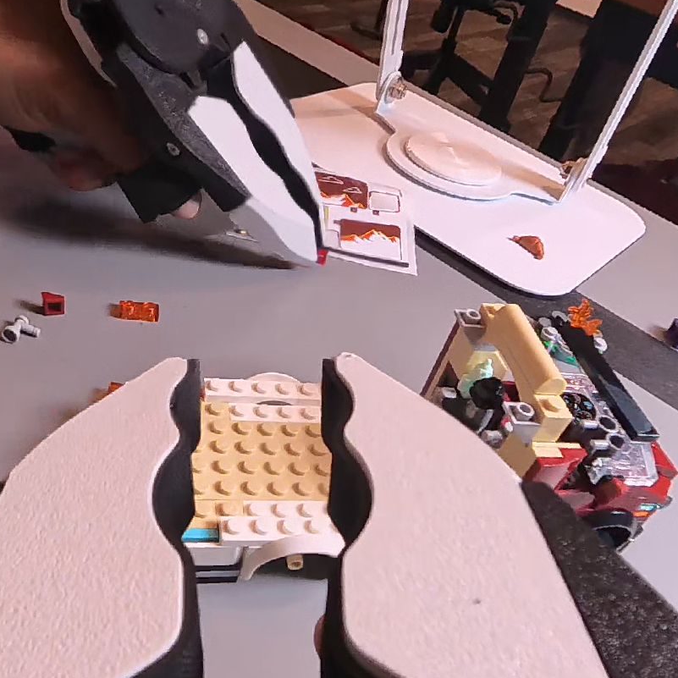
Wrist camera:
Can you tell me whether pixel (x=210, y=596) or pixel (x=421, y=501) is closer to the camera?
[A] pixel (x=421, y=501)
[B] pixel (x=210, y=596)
A
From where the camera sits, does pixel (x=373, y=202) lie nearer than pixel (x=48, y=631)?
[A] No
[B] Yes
A
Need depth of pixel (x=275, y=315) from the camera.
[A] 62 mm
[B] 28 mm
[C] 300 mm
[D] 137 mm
C
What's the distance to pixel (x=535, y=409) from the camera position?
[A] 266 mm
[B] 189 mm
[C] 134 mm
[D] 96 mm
B
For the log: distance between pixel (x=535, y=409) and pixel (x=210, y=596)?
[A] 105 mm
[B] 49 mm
A
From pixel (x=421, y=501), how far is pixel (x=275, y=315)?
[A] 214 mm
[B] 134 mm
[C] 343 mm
A
